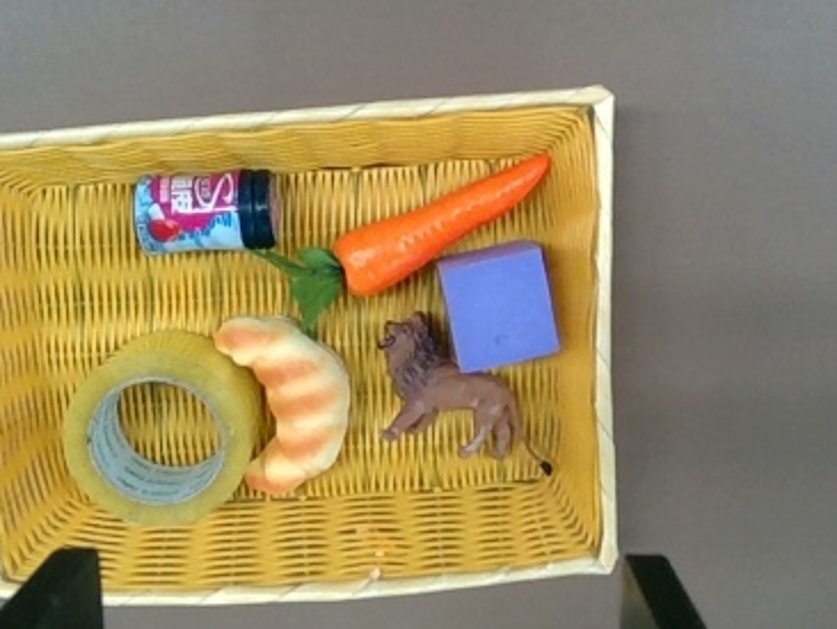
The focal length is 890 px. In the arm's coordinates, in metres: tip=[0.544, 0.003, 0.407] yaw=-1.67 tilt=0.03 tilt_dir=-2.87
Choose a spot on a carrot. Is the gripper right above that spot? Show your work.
Carrot: pixel (385, 250)
Going straight down, the gripper lands at: (396, 262)
Offset right in the picture ≈ -0.007 m
Offset up in the picture ≈ 0.007 m
Picture right, in the arm's axes = (cos(yaw), sin(yaw)) = (cos(-1.67), sin(-1.67)) = (-0.099, -0.995)
Picture up, in the arm's axes = (-sin(yaw), cos(yaw)) = (0.995, -0.099)
Move = offset right × picture right + offset up × picture up = -0.007 × (-0.099, -0.995) + 0.007 × (0.995, -0.099) = (0.008, 0.006) m
New position = tip + move = (0.544, 0.003) + (0.008, 0.006) = (0.552, 0.009) m
Length of the move = √(0.008² + 0.006²) = 0.010 m
Lined up (within 0.02 m)? 0.010 < 0.02, so yes
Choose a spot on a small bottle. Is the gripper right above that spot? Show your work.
Small bottle: pixel (222, 209)
Going straight down, the gripper lands at: (396, 262)
Offset right in the picture ≈ -0.099 m
Offset up in the picture ≈ 0.034 m
Picture right, in the arm's axes = (cos(yaw), sin(yaw)) = (cos(-1.67), sin(-1.67)) = (-0.099, -0.995)
Picture up, in the arm's axes = (-sin(yaw), cos(yaw)) = (0.995, -0.099)
Move = offset right × picture right + offset up × picture up = -0.099 × (-0.099, -0.995) + 0.034 × (0.995, -0.099) = (0.044, 0.095) m
New position = tip + move = (0.544, 0.003) + (0.044, 0.095) = (0.588, 0.098) m
Length of the move = √(0.044² + 0.095²) = 0.105 m
Lined up (within 0.02 m)? 0.105 ≥ 0.02, so no
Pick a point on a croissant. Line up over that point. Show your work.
Croissant: pixel (303, 376)
Going straight down, the gripper lands at: (396, 262)
Offset right in the picture ≈ -0.058 m
Offset up in the picture ≈ -0.069 m
Picture right, in the arm's axes = (cos(yaw), sin(yaw)) = (cos(-1.67), sin(-1.67)) = (-0.099, -0.995)
Picture up, in the arm's axes = (-sin(yaw), cos(yaw)) = (0.995, -0.099)
Move = offset right × picture right + offset up × picture up = -0.058 × (-0.099, -0.995) + (-0.069) × (0.995, -0.099) = (-0.063, 0.065) m
New position = tip + move = (0.544, 0.003) + (-0.063, 0.065) = (0.481, 0.068) m
Length of the move = √((-0.063)² + 0.065²) = 0.091 m
Lined up before moving (within 0.02 m)? 0.091 ≥ 0.02, so no
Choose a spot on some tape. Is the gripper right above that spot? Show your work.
Tape: pixel (152, 495)
Going straight down, the gripper lands at: (396, 262)
Offset right in the picture ≈ -0.154 m
Offset up in the picture ≈ -0.142 m
Picture right, in the arm's axes = (cos(yaw), sin(yaw)) = (cos(-1.67), sin(-1.67)) = (-0.099, -0.995)
Picture up, in the arm's axes = (-sin(yaw), cos(yaw)) = (0.995, -0.099)
Move = offset right × picture right + offset up × picture up = -0.154 × (-0.099, -0.995) + (-0.142) × (0.995, -0.099) = (-0.126, 0.167) m
New position = tip + move = (0.544, 0.003) + (-0.126, 0.167) = (0.418, 0.170) m
Length of the move = √((-0.126)² + 0.167²) = 0.209 m
Lined up (within 0.02 m)? 0.209 ≥ 0.02, so no
